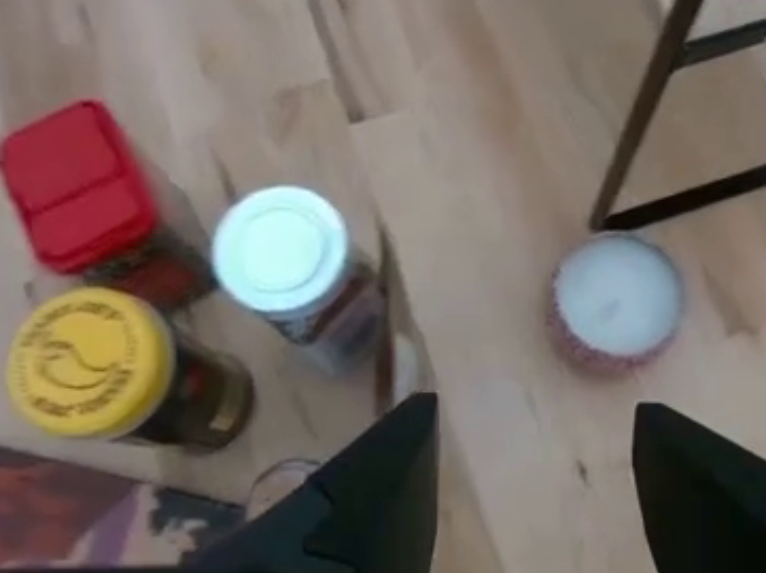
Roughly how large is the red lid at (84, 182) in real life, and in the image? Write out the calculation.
Real span: about 4.6 cm
Opposite edges: (20, 213), (133, 160)
Span in the image = sqrt((133 - 20)^2 + (213 - 160)^2) = 125 px
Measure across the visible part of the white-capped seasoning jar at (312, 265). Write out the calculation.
Real span: about 4.0 cm
Opposite edges: (270, 321), (344, 226)
Span in the image = sqrt((344 - 270)^2 + (321 - 226)^2) = 120 px
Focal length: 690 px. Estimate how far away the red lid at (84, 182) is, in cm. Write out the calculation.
Distance from the camera = focal length * real span / span in the image = 690 * 4.6 / 125 = 25.4 cm
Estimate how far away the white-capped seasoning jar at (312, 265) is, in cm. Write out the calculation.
Distance from the camera = focal length * real span / span in the image = 690 * 4.0 / 120 = 23.0 cm
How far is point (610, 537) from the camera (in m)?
0.307
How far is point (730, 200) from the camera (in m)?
0.352
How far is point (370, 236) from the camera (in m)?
0.344
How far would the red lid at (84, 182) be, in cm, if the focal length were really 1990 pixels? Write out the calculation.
Distance from the camera = focal length * real span / span in the image = 1990 * 4.6 / 125 = 73.2 cm
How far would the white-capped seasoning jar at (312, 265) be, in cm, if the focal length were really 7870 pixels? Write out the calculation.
Distance from the camera = focal length * real span / span in the image = 7870 * 4.0 / 120 = 262.3 cm
